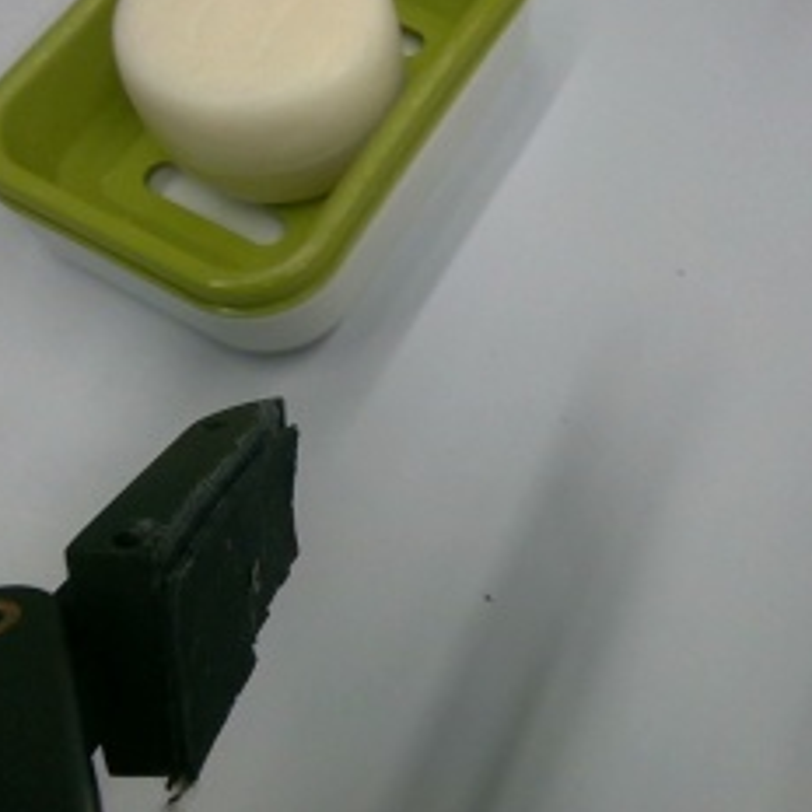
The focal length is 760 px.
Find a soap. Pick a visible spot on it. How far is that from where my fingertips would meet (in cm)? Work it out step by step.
Where the fingertips would meet: pixel (562, 442), depth: about 11.2 cm
Soap: pixel (257, 61), depth: about 16.4 cm
Forward = object depth - fingertip depth = 16.4 - 11.2 = 5.2 cm
Right of the fingertips: about -6.1 cm
Down from the fingertips: about -8.0 cm
Straight-line distance = sqrt(forward^2 + right^2 + down^2) = sqrt(5.2^2 + (-6.1)^2 + (-8.0)^2) = 11.3 cm
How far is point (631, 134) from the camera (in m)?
0.22
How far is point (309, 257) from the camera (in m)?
0.16
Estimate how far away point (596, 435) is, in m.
0.18
